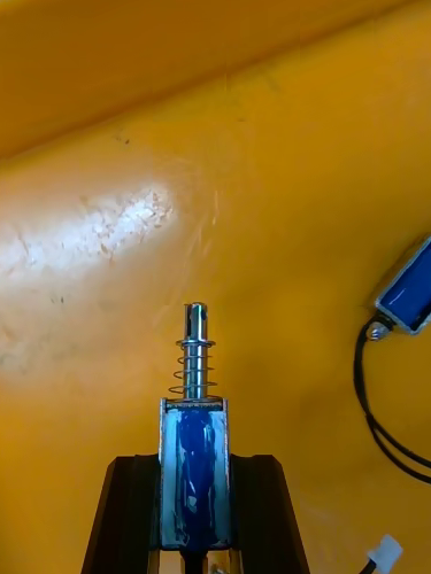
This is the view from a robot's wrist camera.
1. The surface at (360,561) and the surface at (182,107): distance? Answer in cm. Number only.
16
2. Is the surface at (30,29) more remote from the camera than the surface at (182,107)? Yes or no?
no
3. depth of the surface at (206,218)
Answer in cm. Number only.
15
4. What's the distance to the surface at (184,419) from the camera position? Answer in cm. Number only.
10
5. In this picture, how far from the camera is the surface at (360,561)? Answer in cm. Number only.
16
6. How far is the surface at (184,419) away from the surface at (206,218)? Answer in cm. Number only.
7
